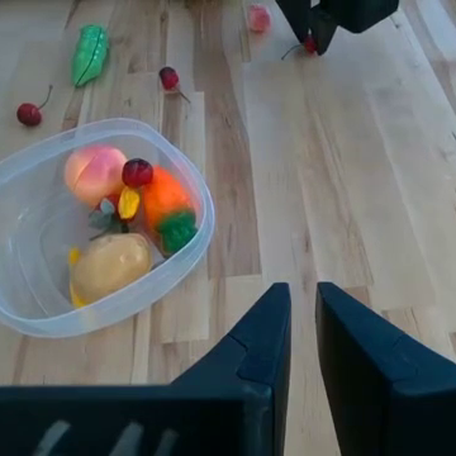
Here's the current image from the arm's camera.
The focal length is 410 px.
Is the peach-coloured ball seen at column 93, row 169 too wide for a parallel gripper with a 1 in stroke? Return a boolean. true
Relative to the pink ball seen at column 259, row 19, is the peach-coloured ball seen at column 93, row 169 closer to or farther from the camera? closer
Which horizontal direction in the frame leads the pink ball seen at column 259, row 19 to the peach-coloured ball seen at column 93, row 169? left
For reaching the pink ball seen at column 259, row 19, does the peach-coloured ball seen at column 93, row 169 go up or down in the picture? up
